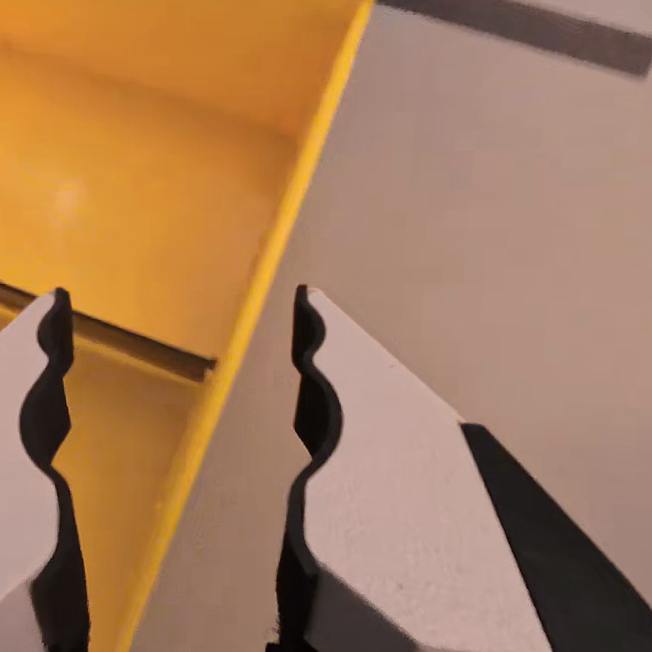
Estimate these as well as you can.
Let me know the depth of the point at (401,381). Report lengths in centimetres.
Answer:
10.8
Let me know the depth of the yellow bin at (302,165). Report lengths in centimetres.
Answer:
20.0
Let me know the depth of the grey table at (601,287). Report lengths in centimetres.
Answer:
31.1
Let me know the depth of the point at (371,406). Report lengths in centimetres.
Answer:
10.2
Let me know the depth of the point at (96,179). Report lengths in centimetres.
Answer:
28.5
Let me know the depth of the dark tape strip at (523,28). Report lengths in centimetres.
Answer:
33.7
